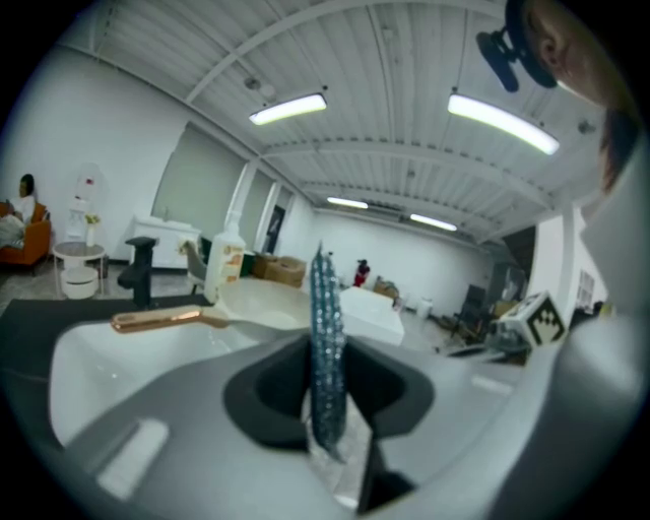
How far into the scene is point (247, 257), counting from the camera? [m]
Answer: 2.92 m, roughly.
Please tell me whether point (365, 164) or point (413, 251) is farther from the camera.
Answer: Point (413, 251), it's more distant.
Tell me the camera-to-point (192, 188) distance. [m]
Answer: Estimated at 2.07 m.
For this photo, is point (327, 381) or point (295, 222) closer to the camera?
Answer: Closer: point (327, 381)
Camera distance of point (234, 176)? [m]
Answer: Around 2.77 m.
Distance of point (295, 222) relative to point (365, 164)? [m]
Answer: My estimate is 2.94 m.
